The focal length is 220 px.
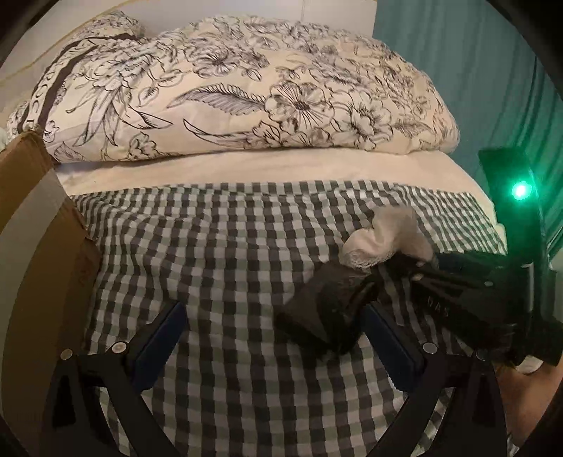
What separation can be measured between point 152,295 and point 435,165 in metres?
0.525

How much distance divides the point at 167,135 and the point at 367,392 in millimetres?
361

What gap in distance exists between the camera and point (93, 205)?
0.203 meters

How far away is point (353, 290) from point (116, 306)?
0.186 meters

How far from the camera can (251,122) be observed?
26.3 cm

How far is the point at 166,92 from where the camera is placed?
8.60 inches

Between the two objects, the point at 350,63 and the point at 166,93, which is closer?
the point at 166,93

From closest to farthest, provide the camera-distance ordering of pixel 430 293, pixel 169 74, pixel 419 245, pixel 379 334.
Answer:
pixel 379 334, pixel 430 293, pixel 419 245, pixel 169 74

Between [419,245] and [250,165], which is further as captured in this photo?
[250,165]

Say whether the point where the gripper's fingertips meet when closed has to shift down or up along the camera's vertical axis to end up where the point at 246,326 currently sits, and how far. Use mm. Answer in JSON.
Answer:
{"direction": "down", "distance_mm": 27}

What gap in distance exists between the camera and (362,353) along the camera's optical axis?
13.8 cm

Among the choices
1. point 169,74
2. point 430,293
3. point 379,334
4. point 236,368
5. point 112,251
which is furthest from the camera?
point 169,74

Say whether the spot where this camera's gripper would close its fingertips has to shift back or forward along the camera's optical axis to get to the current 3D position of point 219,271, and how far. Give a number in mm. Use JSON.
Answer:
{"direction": "forward", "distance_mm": 44}

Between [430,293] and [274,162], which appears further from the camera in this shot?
[274,162]

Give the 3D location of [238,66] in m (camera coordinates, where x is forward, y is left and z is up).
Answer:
(0.236, 0.050, 0.254)

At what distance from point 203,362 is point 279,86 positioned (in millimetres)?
337

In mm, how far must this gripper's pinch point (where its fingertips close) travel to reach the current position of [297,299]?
19

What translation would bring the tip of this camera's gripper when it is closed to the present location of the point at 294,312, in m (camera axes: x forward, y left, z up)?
(0.002, -0.014, -0.011)

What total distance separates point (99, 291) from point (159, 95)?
0.256 metres

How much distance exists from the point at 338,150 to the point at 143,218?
0.304 meters

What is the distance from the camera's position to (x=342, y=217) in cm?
21.9

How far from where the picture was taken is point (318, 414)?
10.8cm

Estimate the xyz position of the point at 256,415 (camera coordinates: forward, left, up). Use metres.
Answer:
(0.107, 0.011, -0.113)

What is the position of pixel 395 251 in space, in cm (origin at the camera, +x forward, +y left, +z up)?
(15.8, -10.1, -0.8)

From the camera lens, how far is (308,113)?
270mm

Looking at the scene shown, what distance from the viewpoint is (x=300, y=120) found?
27.2 cm

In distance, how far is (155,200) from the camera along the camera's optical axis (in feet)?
0.741
